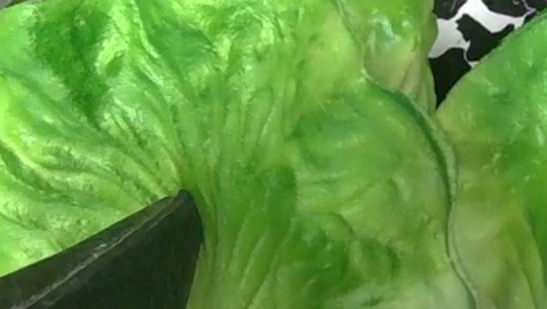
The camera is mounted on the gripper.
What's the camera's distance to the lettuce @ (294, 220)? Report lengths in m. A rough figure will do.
0.13 m from the camera.
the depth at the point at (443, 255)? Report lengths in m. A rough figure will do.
0.12 m or so.
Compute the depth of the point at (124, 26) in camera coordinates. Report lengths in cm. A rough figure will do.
About 14 cm from the camera.
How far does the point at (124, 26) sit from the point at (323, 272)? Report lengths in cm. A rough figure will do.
Close to 6 cm.
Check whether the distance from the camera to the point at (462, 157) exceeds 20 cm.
no
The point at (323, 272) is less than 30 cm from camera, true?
yes
